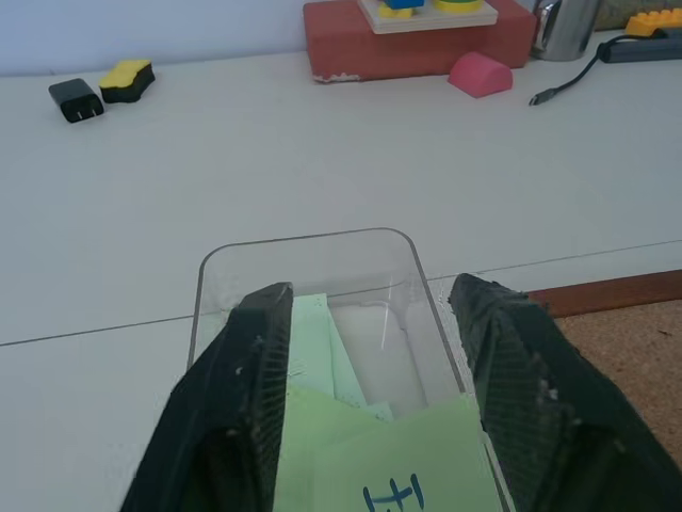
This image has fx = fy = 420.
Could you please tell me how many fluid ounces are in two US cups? Two US cups equal 16 US fluid ounces.
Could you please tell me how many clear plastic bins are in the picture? One
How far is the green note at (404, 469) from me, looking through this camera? 6.8in
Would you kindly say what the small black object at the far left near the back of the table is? A black plug-in power adapter
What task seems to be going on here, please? Handling paper notes at a clear bin
